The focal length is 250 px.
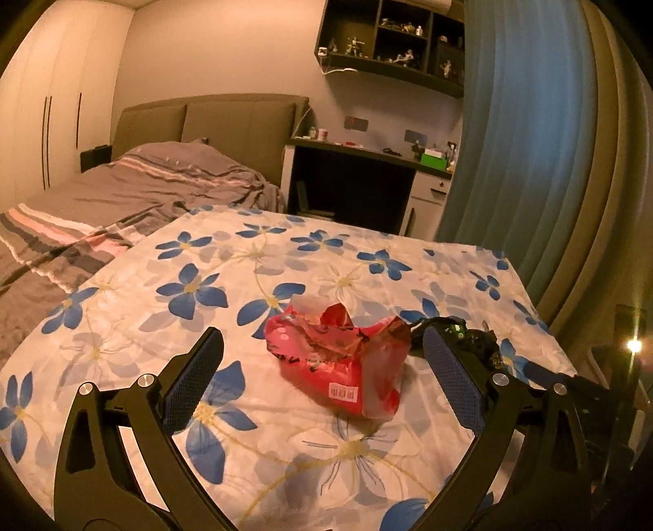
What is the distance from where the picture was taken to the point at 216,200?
1.026m

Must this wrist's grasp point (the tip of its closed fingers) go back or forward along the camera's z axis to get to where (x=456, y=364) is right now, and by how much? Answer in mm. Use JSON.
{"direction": "back", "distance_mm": 52}

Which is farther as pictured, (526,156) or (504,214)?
(504,214)

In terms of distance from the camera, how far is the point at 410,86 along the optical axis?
1458mm

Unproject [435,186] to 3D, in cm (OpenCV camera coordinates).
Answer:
(62.4, -40.7, 124.9)

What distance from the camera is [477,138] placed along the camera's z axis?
93.5 cm

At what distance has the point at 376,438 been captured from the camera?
0.536ft

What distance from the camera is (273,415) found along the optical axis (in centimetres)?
17.2

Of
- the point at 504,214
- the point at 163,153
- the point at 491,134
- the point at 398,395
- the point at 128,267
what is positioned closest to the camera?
the point at 398,395

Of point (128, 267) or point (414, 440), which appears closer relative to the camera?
point (414, 440)

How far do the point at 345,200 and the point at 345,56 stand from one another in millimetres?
989

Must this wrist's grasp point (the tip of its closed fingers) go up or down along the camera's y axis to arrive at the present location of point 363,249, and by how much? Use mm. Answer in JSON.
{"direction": "up", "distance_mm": 56}

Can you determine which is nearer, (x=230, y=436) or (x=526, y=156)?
(x=230, y=436)

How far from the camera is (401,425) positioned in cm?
17.6

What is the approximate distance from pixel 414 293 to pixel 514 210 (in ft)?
2.050

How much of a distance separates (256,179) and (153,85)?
1.665 m

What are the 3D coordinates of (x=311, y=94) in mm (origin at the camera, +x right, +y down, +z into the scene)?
(-93, -1232, 1557)

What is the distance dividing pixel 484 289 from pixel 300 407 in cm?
41.9

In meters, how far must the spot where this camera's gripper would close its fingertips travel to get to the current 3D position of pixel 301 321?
0.089

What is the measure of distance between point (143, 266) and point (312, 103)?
1.750 meters

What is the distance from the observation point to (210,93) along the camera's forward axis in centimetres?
154.9

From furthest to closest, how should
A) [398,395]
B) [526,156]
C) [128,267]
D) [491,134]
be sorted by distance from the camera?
[491,134]
[526,156]
[128,267]
[398,395]

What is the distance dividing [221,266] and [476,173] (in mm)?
1141

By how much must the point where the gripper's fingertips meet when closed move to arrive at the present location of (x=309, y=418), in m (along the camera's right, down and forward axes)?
(-0.011, 0.096, 0.045)

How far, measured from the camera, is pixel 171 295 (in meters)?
0.273

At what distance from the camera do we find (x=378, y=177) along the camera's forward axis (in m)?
1.398

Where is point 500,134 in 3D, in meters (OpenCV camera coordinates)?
(0.728, -0.518, 0.736)
